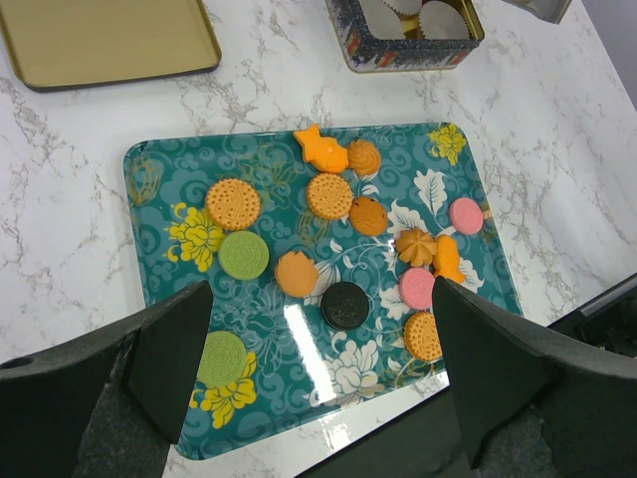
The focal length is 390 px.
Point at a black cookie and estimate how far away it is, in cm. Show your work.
Location: (343, 304)
Opposite edges: (345, 282), (345, 330)
Size in the image = 330 - 282 = 48 px
Physical size ≈ 4.4 cm
Depth = focal length · physical size / size in the image = 390 · 4.4 / 48 = 35.8 cm
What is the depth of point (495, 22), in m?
0.572
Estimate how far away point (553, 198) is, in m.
0.525
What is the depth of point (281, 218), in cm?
37.3
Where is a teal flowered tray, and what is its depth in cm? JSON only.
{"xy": [309, 370], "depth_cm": 34.9}
